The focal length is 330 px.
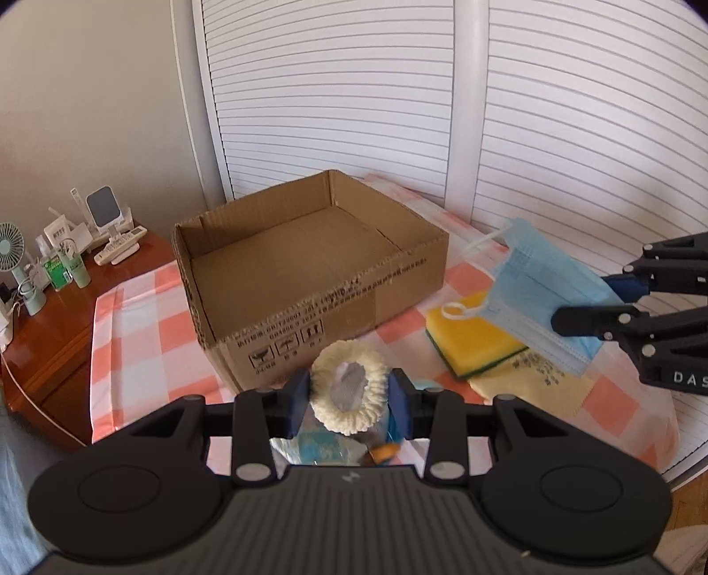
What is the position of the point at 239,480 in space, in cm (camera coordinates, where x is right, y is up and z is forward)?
(-2.3, -3.7, 5.6)

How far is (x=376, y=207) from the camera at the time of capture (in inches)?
16.42

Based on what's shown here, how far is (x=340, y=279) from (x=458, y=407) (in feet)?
0.95

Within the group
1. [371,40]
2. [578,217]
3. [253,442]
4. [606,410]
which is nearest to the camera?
[253,442]

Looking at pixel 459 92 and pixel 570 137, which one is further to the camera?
pixel 459 92

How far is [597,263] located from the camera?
0.41m

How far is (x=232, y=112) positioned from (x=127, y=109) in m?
0.31

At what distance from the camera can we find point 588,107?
29.4 centimetres

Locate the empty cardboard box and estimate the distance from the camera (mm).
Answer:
(310,283), 372 mm

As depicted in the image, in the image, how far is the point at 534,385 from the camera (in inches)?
10.22

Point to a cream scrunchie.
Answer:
(348, 392)

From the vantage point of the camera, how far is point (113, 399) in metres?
0.27

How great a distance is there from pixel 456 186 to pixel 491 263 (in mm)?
163

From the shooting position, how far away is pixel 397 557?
38 millimetres

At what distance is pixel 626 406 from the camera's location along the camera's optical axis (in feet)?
0.76

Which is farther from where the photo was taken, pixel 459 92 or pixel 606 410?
pixel 459 92

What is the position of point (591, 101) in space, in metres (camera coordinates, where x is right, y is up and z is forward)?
(0.311, 0.252, 0.285)

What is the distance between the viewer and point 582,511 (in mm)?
39

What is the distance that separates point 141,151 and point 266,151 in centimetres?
37.8
